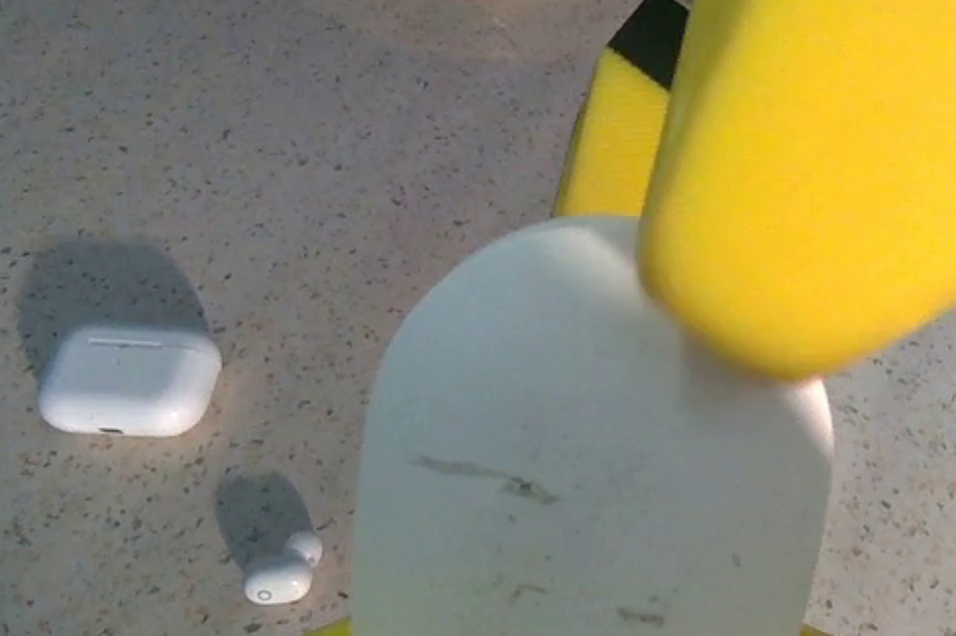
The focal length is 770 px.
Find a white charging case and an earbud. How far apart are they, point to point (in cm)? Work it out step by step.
White charging case: pixel (116, 379), depth ≈ 26.8 cm
Earbud: pixel (277, 578), depth ≈ 24.1 cm
Gap across the image ≈ 9.2 cm
Depth gap = 26.8 − 24.1 = 2.7 cm
Total distance = √(gap across the image² + depth gap²) = √(9.2² + 2.7²) = 9.6 cm
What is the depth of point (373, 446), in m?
0.063
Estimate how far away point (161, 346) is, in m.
0.276
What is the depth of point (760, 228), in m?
0.047
